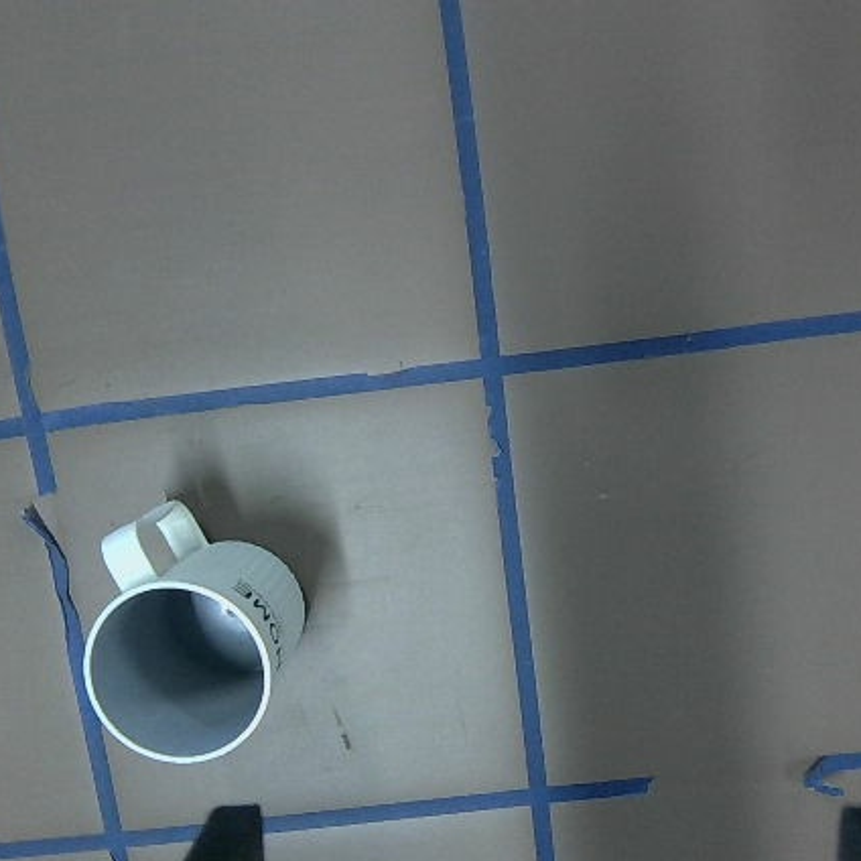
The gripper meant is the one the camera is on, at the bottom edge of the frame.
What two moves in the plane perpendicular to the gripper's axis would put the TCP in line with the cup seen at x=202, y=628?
You'd move 16.0 centimeters left and 5.6 centimeters down.
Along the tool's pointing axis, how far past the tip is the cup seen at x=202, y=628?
34.4 centimeters along the approach axis.
